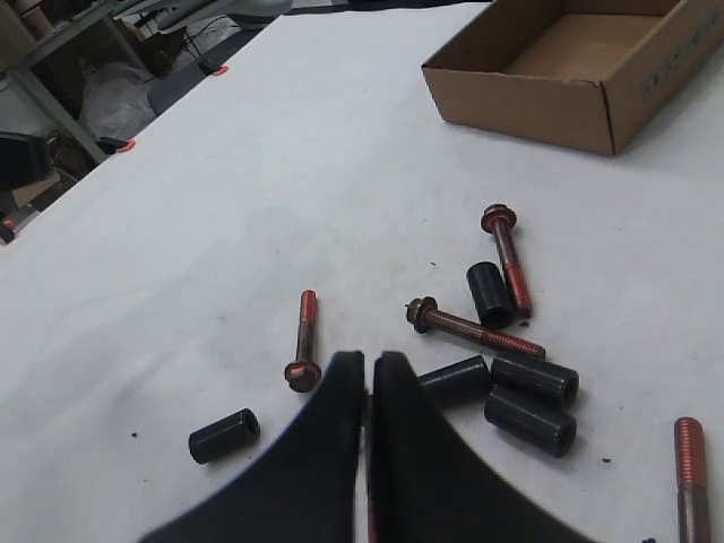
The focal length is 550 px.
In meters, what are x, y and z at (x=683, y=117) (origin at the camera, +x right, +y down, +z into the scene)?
(0.193, -0.078, 0.334)

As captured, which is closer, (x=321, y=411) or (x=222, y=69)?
(x=321, y=411)

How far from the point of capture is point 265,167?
53.0cm

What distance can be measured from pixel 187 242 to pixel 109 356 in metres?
0.119

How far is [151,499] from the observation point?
1.029ft

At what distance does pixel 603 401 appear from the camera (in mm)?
241

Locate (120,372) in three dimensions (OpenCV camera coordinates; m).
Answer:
(-0.176, 0.091, 0.407)

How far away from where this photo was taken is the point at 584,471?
225 millimetres

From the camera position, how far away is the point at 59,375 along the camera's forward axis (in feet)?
1.453

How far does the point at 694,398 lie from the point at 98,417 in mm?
355

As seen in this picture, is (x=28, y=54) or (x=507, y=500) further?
(x=28, y=54)

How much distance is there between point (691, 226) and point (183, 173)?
1.600 feet

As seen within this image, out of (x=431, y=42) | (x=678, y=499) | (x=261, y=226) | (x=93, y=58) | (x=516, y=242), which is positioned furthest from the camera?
(x=93, y=58)

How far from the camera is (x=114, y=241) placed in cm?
56.3

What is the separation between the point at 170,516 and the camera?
0.983 ft

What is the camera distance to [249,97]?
670mm

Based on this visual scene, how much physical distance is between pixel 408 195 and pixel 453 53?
12.3 cm

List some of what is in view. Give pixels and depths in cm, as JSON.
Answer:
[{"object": "bolts", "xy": [474, 330], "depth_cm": 28.2}]
